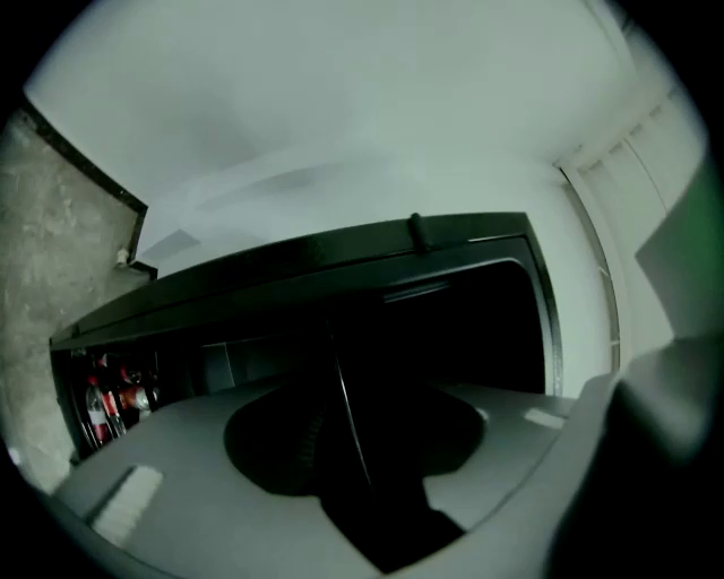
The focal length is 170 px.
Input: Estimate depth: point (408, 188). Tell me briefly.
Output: From the viewpoint of this photo, point (408, 188) is 525 millimetres away.
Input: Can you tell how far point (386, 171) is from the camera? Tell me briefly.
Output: From the viewpoint of this photo, point (386, 171) is 520 millimetres away.
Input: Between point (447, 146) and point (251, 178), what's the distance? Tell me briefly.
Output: The straight-line distance between point (447, 146) and point (251, 178) is 778 millimetres.
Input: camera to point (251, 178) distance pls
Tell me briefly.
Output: The estimated depth of point (251, 178) from the camera is 461 millimetres.
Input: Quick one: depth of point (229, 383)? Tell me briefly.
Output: Point (229, 383) lies at roughly 310 millimetres from the camera.
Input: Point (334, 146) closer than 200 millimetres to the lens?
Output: No.
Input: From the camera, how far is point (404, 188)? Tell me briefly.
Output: Point (404, 188) lies at roughly 523 millimetres from the camera.
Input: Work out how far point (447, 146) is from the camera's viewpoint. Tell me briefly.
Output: Point (447, 146) sits 559 millimetres from the camera.
